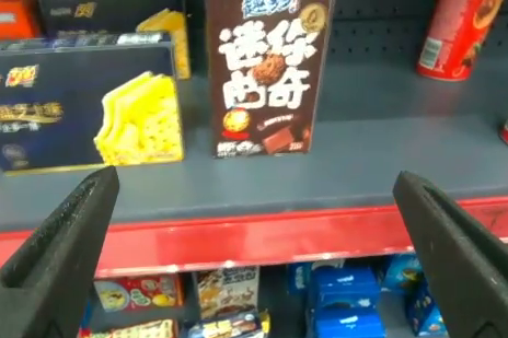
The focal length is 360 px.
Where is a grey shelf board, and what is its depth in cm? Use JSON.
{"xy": [408, 121], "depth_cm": 38.2}
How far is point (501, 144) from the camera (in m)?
0.351
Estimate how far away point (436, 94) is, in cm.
43.2
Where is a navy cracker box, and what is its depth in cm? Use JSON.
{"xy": [70, 97], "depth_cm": 27.5}
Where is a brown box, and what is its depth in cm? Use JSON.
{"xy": [267, 33], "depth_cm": 26.4}
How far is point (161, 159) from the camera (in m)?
0.321
